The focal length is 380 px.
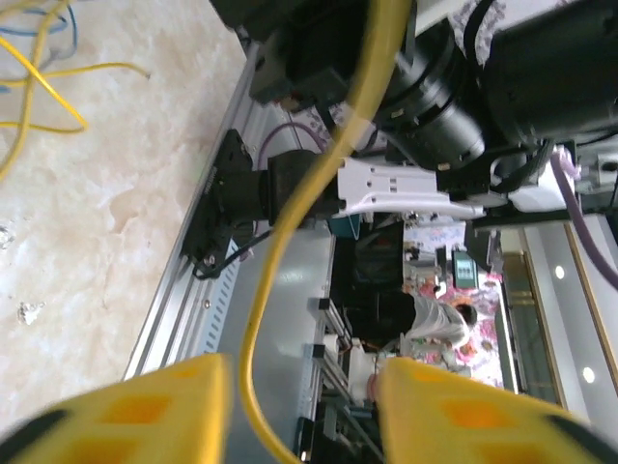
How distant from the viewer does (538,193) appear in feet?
1.196

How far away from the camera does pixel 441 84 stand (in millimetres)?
179

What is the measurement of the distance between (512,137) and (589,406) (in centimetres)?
406.1

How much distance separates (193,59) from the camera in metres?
0.436

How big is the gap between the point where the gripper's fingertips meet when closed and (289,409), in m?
0.647

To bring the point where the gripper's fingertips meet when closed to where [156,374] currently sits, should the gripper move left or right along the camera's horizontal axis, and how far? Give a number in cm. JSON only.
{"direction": "left", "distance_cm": 3.1}

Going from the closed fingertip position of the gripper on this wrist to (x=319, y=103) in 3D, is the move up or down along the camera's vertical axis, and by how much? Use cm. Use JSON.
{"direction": "up", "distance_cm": 8.9}

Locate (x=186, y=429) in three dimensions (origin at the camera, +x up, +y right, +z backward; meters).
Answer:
(-0.031, -0.019, -0.061)

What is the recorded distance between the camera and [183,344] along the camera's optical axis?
0.393 m

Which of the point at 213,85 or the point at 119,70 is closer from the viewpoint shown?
the point at 119,70

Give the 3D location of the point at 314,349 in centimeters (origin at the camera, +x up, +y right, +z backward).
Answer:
(-24.7, 2.5, -82.1)

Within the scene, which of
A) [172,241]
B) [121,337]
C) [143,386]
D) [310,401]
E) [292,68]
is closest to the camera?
[143,386]

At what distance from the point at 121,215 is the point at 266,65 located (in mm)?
217

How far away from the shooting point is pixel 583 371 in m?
3.255

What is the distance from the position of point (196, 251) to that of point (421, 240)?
283.7 cm

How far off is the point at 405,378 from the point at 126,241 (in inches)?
11.93

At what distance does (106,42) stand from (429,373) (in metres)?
0.355

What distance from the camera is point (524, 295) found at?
11.913ft

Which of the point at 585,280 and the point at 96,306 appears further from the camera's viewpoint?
the point at 585,280

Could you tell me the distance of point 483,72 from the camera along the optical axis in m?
0.180

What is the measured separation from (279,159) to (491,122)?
253 millimetres

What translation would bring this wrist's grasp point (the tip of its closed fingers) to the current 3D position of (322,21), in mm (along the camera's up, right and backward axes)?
(118, 7, -55)

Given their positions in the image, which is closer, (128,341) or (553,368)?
(128,341)

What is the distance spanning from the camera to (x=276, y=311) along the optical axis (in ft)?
2.104

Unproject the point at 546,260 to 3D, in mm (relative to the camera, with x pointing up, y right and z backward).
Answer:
(-248, 2385, -3687)

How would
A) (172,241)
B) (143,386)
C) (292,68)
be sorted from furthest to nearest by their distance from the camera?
(172,241) → (292,68) → (143,386)

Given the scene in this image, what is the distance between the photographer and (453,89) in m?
0.185
